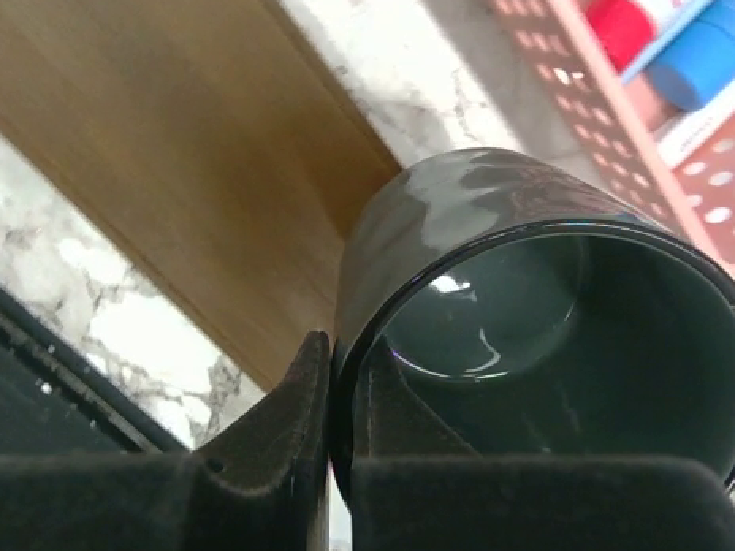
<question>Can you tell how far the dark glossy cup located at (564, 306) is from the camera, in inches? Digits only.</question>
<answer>7.8</answer>
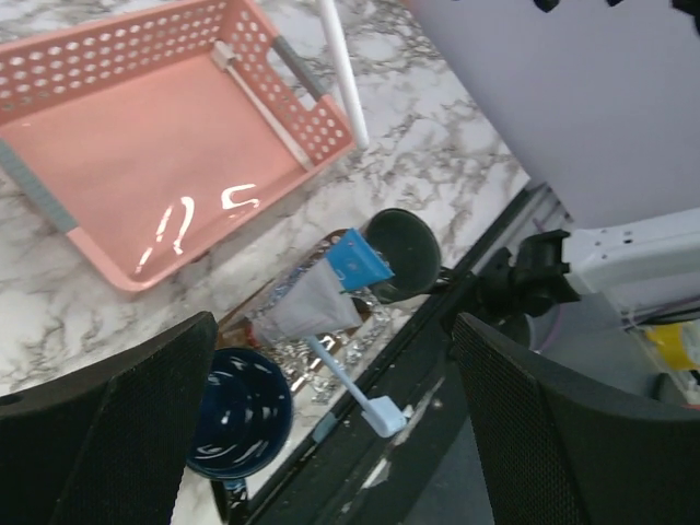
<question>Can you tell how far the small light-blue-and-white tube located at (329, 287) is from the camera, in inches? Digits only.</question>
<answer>11.1</answer>
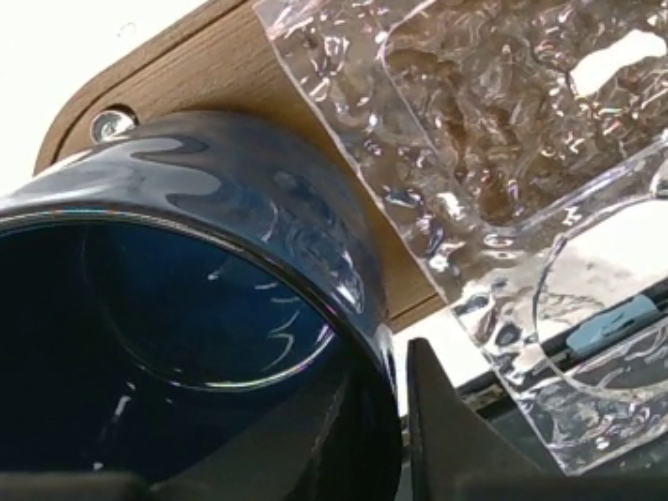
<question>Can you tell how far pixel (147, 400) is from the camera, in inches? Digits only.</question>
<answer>7.5</answer>
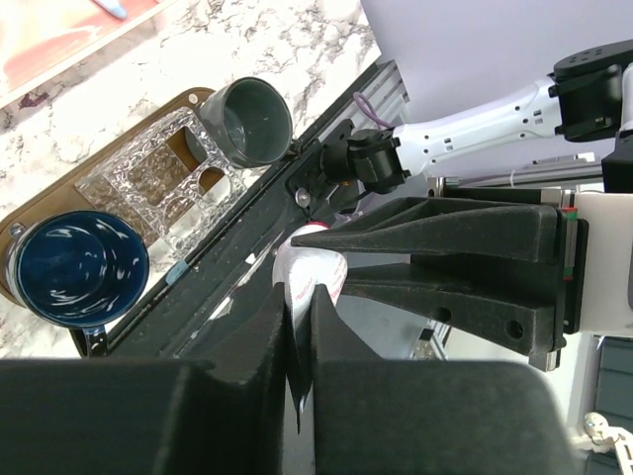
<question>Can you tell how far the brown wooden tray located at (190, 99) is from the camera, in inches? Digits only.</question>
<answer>17.2</answer>
